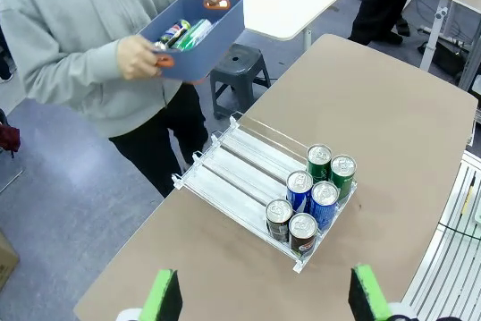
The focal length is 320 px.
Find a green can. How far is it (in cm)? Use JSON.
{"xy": [342, 165], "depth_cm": 62.7}
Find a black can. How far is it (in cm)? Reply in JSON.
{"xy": [303, 228], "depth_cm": 58.3}
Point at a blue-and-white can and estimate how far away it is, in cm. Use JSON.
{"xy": [299, 181], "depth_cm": 61.5}
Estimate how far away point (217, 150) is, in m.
0.84
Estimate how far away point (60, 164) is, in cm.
200.8
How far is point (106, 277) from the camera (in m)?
0.68
